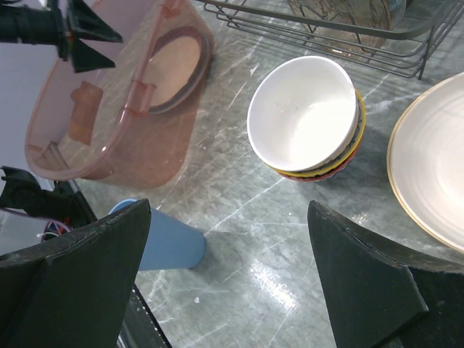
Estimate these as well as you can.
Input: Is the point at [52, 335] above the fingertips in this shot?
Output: No.
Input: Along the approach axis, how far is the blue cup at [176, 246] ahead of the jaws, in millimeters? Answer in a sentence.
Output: Along the gripper's pointing direction, the blue cup at [176, 246] lies ahead of the fingertips by 80 millimeters.
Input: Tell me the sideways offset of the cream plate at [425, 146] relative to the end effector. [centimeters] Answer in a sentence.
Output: The left-right offset of the cream plate at [425, 146] with respect to the end effector is 21 centimeters right.
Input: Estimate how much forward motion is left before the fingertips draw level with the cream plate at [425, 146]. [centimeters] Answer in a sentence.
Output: For the fingertips to be even with the cream plate at [425, 146], the arm must advance 14 centimeters.
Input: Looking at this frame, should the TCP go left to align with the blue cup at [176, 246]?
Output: Yes
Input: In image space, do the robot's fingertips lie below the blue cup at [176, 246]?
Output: No.
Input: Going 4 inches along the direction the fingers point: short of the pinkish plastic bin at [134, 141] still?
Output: Yes
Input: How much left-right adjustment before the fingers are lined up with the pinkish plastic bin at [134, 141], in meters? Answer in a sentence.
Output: The lateral shift required before the jaws line up with the pinkish plastic bin at [134, 141] is 0.14 meters left.
